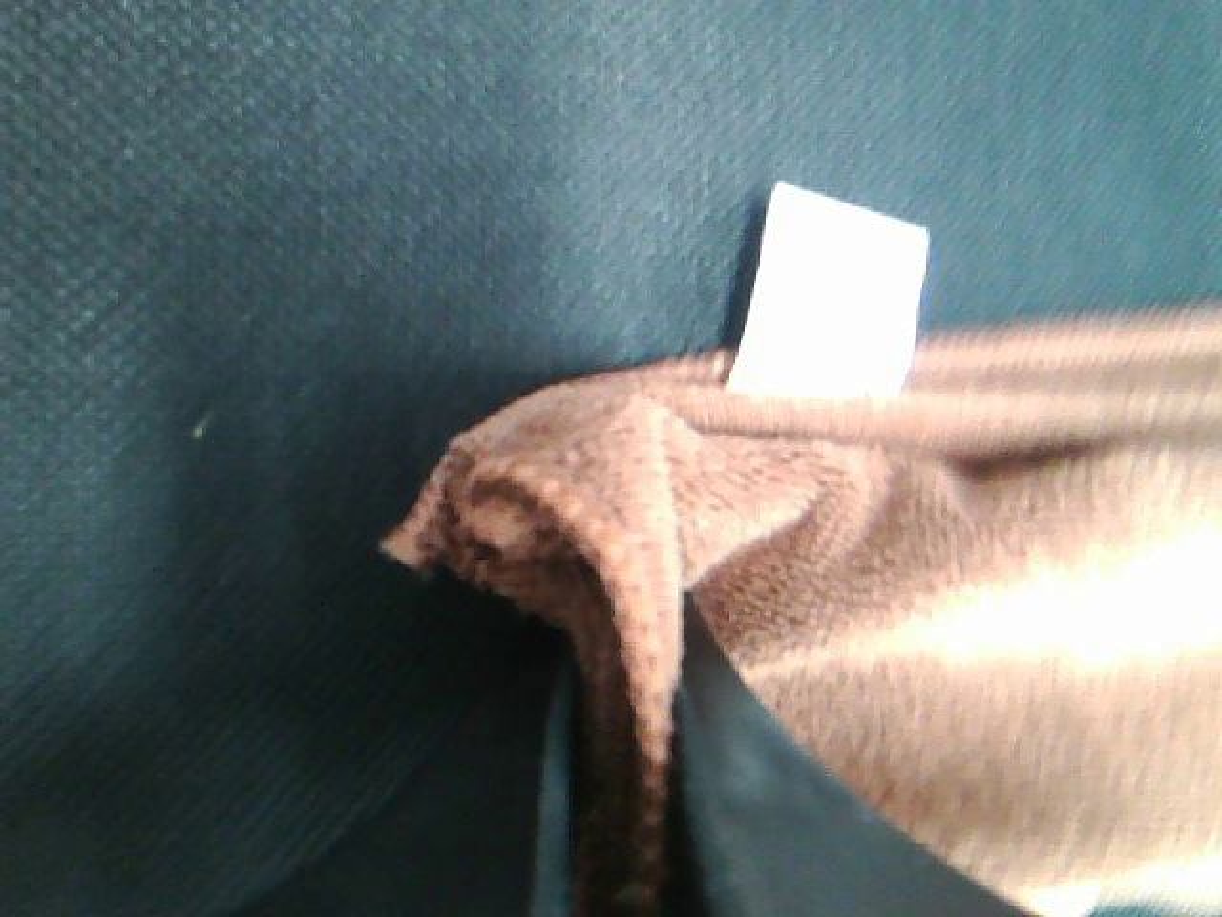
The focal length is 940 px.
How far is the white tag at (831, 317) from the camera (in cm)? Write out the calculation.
True size ≈ 2.7 cm
Endpoints: (814, 395), (857, 205)
Size in the image = √((857 − 814)² + (395 − 205)²) = 195 px
Depth = focal length × true size ÷ size in the image = 940 × 2.7 ÷ 195 = 13.0 cm
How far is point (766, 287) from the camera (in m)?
0.125
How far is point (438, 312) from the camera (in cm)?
11.3
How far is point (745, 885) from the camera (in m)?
0.062
